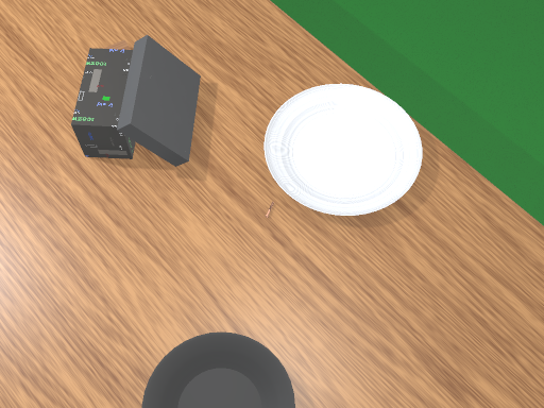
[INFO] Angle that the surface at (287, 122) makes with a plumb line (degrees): 67
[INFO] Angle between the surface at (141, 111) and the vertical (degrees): 39
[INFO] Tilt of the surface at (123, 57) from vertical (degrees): 90
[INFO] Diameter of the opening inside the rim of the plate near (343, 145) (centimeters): 20.2
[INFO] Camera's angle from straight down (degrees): 29
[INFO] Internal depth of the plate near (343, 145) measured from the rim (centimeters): 1.6
